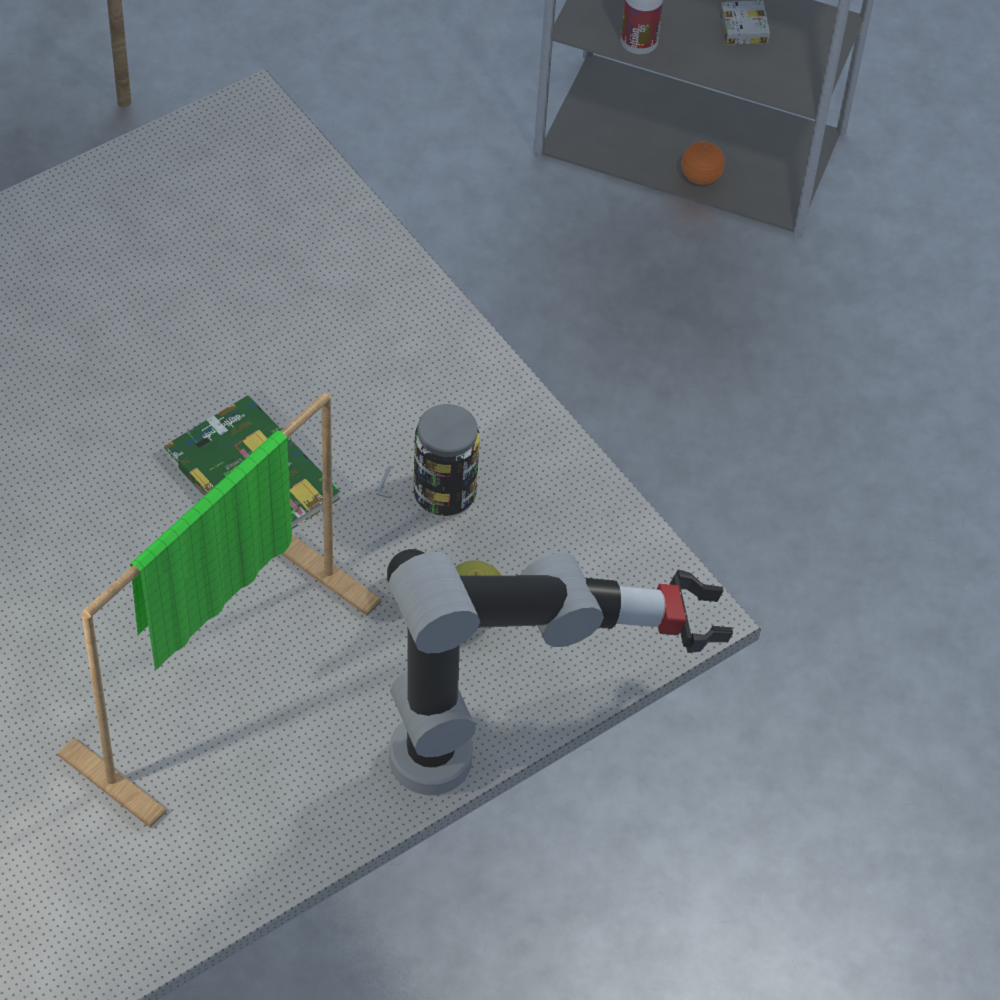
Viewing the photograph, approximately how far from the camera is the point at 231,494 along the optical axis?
3278 mm

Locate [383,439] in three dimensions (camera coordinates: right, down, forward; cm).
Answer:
(-16.2, -8.4, 382.0)

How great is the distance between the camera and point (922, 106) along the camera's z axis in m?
5.489

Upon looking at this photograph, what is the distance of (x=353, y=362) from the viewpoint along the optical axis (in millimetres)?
3896

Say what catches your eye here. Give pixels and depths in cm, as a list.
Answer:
- jar (446, 460): 364.1 cm

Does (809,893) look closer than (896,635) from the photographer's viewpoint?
Yes

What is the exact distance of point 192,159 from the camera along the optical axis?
13.471ft

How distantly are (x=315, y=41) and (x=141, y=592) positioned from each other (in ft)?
8.131

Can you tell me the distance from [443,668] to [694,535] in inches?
64.12

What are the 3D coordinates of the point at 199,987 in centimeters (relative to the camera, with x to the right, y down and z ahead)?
(-47.2, 76.5, 431.9)

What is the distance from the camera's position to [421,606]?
125.25 inches

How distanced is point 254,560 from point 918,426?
1.936 m

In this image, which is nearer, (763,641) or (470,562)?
(470,562)

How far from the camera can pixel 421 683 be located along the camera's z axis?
3.321m

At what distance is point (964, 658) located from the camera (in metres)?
4.735

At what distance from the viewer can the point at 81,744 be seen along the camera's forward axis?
11.499ft

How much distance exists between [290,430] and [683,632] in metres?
0.568

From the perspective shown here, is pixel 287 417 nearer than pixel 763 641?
Yes
